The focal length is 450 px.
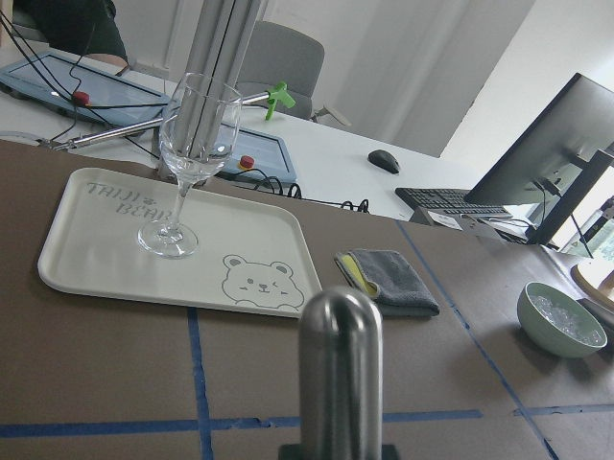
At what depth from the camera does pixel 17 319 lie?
37.7cm

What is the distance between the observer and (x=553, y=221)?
3.523ft

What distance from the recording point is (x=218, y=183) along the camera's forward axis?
2.257 ft

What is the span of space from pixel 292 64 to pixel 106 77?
1151 mm

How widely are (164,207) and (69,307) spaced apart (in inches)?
8.11

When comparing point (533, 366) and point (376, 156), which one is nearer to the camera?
point (533, 366)

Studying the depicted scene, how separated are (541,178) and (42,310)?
3.489 feet

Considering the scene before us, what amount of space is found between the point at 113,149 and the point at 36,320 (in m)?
0.538

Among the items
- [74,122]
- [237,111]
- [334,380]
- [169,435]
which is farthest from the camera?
[74,122]

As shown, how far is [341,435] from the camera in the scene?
97 mm

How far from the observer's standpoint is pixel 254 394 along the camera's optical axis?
41.0 cm

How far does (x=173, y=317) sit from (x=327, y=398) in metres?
0.375

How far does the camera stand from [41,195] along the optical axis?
514 mm

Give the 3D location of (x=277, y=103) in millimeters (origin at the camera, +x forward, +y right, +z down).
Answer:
(1315, -88, -380)

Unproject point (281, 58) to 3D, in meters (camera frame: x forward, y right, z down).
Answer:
(1.997, -0.116, -0.779)

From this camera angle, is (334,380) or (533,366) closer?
(334,380)

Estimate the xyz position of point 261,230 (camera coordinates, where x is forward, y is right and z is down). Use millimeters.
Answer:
(631, -65, -3)

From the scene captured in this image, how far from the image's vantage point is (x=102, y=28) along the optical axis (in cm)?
127.6

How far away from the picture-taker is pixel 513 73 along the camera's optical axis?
2.215 metres

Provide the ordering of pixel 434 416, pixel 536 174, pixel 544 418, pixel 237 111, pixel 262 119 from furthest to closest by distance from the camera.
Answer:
pixel 262 119 → pixel 536 174 → pixel 544 418 → pixel 434 416 → pixel 237 111

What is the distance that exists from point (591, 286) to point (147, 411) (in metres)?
0.927

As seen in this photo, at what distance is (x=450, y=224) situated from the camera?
102.5 centimetres

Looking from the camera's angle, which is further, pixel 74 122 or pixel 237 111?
pixel 74 122
